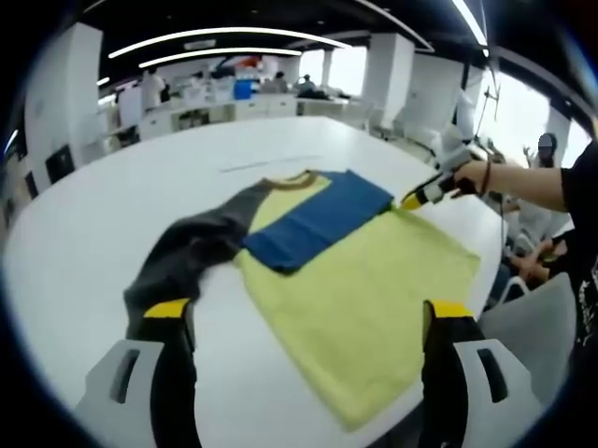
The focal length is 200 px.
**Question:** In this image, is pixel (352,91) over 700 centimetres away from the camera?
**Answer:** No

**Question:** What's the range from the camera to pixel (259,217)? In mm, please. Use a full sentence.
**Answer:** The distance between the lens and pixel (259,217) is 325 millimetres.

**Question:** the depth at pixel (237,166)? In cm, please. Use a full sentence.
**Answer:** The estimated depth of pixel (237,166) from the camera is 48 centimetres.

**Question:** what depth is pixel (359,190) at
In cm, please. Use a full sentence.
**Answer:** Pixel (359,190) is at a depth of 42 centimetres.

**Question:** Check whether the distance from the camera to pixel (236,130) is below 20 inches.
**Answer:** No

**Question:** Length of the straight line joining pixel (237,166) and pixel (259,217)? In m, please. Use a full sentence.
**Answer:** The Euclidean distance from pixel (237,166) to pixel (259,217) measures 0.23 metres.

